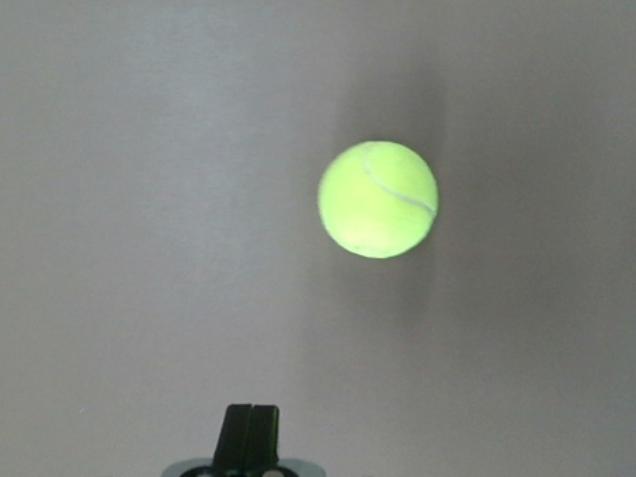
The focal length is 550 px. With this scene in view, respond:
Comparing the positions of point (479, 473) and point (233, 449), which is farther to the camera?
point (479, 473)

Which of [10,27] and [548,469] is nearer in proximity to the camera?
[10,27]

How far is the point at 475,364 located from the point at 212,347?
164mm

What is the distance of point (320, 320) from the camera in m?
0.34

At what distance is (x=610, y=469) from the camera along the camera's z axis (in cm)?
36.0

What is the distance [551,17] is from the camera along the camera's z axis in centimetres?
30.2

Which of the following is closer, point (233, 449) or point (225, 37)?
point (233, 449)

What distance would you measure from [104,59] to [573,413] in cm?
35.8

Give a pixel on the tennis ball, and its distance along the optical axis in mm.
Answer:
(376,198), 268 mm

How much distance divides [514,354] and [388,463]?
4.17 inches

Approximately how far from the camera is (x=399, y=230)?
0.27m

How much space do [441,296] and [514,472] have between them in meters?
0.13

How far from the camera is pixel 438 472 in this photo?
355mm

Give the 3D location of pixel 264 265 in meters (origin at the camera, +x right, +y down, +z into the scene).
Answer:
(-0.033, 0.016, 0.329)

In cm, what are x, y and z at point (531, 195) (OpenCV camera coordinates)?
(12.4, -2.5, 32.4)

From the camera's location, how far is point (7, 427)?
351 millimetres

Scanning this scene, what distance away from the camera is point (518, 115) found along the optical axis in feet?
1.03

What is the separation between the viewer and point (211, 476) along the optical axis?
118 millimetres
